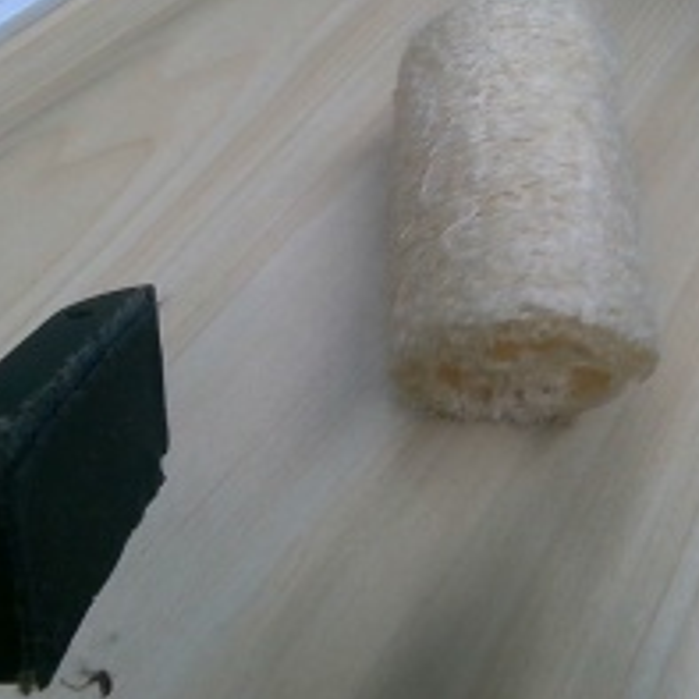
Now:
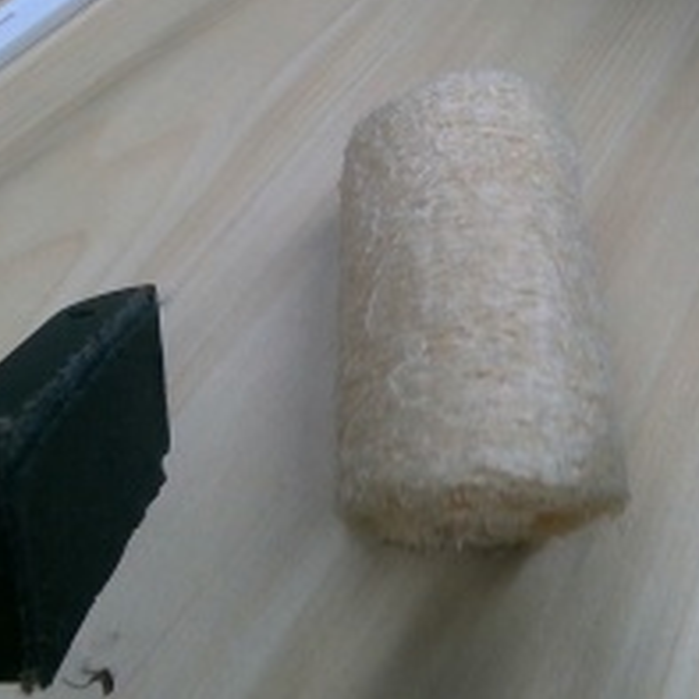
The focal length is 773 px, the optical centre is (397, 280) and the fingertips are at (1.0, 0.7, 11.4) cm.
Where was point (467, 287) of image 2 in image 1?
[517, 159]
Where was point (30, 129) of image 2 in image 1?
[101, 49]
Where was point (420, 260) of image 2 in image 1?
[473, 138]
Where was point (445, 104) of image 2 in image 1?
[499, 10]
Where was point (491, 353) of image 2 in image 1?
[538, 212]
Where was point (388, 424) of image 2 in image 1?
[441, 275]
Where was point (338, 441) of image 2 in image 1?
[391, 303]
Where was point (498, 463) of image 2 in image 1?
[543, 300]
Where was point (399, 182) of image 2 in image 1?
[454, 75]
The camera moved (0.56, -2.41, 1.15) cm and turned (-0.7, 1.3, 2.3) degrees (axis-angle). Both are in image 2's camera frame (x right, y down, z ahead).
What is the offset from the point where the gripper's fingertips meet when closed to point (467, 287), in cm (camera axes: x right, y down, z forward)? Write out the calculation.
Match in image 1: (517, 159)
Lens distortion: small
Corrected for the turn = (517, 159) rotated by (0.7, -1.3, -2.3) degrees = (494, 145)
Disparity in y = 145 − 287 = -142 px
Pixels from centre = 145 − 280 = -135 px
Depth = (focal length × move down − pixels from centre × move ahead) / disparity = (773 × (-2.41) − (-135) × 1.15) / (-142) = (-1862.93 − (-155.25)) / (-142) = -1707.68 / (-142) = 12.0 cm
Right of the camera = (x − centre x) × depth / focal length = (467 − 397) × 12.0 / 773 = 1.1 cm
Down from the camera = (y − centre y) × depth / focal length = (287 − 280) × 12.0 / 773 = 0.1 cm
Offset = (right, down, depth) − fingertips = (1.1, 0.1, 12.0) − (1.0, 0.7, 11.4) = (0.1, -0.6, 0.6) cm
Between the fingers? maybe
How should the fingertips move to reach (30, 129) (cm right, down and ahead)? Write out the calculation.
Match in image 1: (101, 49)
Lens distortion: small
Corrected for the turn = (101, 49) rotated by (0.7, -1.3, -2.3) degrees = (70, 49)
Disparity in y = 49 − 129 = -80 px
Pixels from centre = 49 − 280 = -231 px
Depth = (focal length × move down − pixels from centre × move ahead) / disparity = (773 × (-2.41) − (-231) × 1.15) / (-80) = (-1862.93 − (-265.65)) / (-80) = -1597.28 / (-80) = 20.0 cm
Right of the camera = (x − centre x) × depth / focal length = (30 − 397) × 20.0 / 773 = -9.5 cm
Down from the camera = (y − centre y) × depth / focal length = (129 − 280) × 20.0 / 773 = -3.9 cm
Offset = (right, down, depth) − fingertips = (-9.5, -3.9, 20.0) − (1.0, 0.7, 11.4) = (-10.5, -4.6, 8.6) cm
Between the fingers? no
